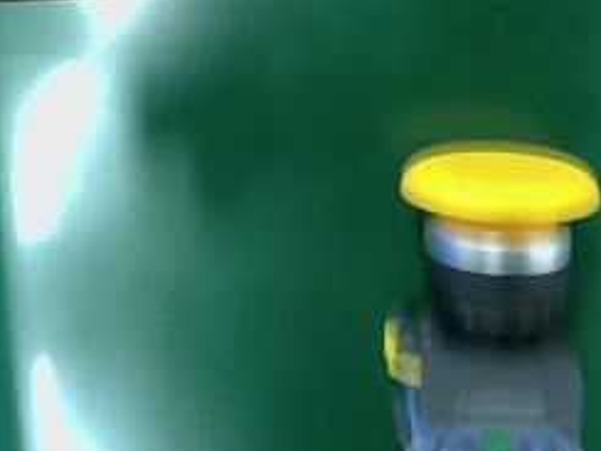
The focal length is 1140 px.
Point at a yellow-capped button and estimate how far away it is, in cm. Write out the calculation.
Location: (493, 186)
Edges: (402, 181), (599, 191)
Size in the image = sqrt((599 - 402)**2 + (191 - 181)**2) = 197 px
Physical size ~ 4.2 cm
Distance from the camera = focal length * physical size / size in the image = 1140 * 4.2 / 197 = 24.3 cm
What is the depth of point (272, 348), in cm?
26.0
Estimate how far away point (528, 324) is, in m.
0.248
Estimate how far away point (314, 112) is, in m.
0.250
